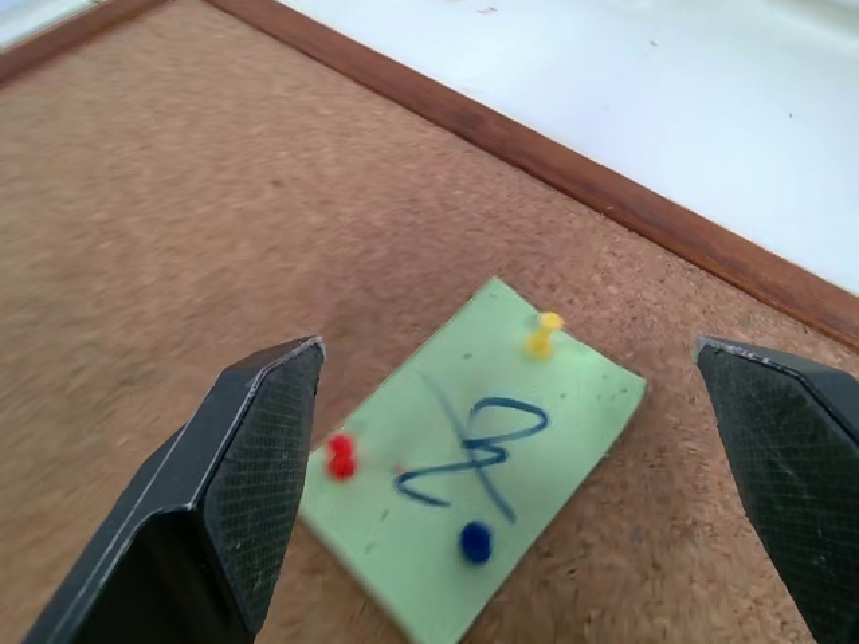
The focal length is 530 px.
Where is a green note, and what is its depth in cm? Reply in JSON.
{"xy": [395, 542], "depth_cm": 11.6}
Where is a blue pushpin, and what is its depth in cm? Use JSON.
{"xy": [475, 537], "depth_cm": 11.7}
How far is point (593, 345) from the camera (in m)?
0.15
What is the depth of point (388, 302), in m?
0.15
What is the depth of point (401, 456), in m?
0.13
